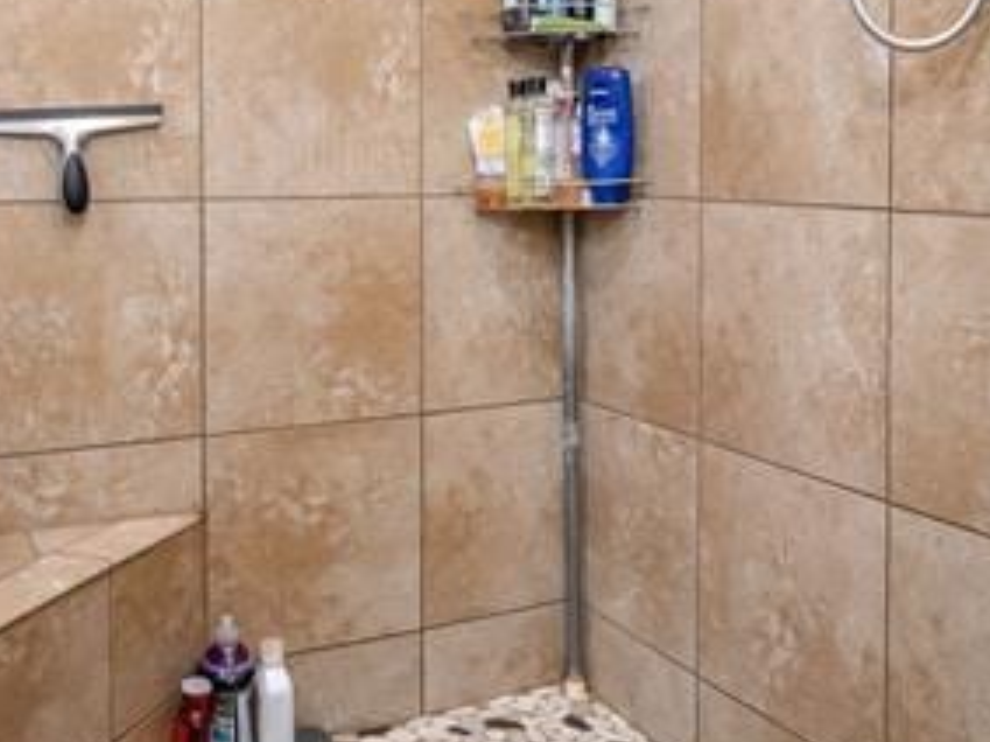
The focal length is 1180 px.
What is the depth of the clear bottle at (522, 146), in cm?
207.4
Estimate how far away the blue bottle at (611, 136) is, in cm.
200.6
